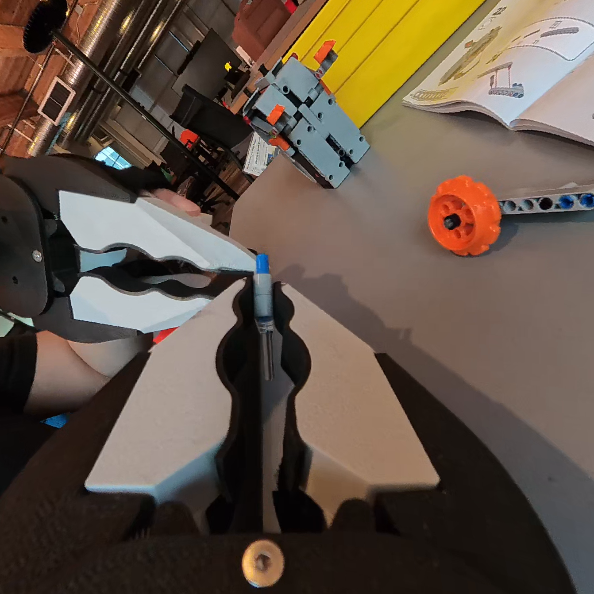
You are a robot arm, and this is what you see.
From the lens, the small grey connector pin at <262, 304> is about 13 cm away.
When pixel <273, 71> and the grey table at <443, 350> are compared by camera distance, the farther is pixel <273, 71>.
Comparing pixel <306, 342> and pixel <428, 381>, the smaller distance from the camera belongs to pixel <306, 342>.
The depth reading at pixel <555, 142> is 20 cm.
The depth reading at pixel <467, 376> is 16 cm.
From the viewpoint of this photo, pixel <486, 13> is 37 cm away.
